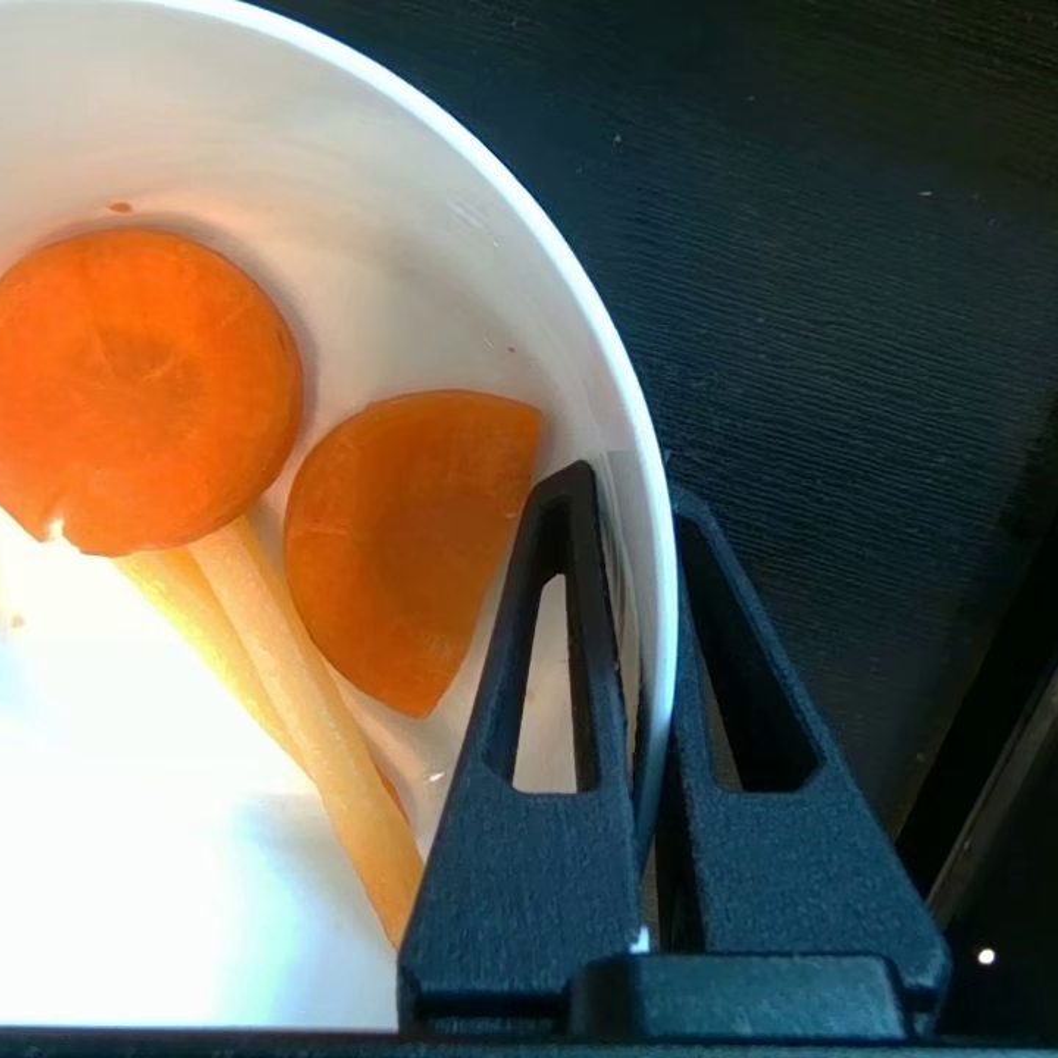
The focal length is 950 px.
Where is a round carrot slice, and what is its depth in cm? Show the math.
Pixel: (413, 479)
Endpoints: (347, 678), (443, 391)
Size in pixels = sqrt((443 - 347)^2 + (678 - 391)^2) = 303 px
Actual size ≈ 4.8 cm
Depth = focal length * actual size / size in pixels = 950 * 4.8 / 303 = 15.0 cm
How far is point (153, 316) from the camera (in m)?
0.14
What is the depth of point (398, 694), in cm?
15.0
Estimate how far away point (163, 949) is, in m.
0.14
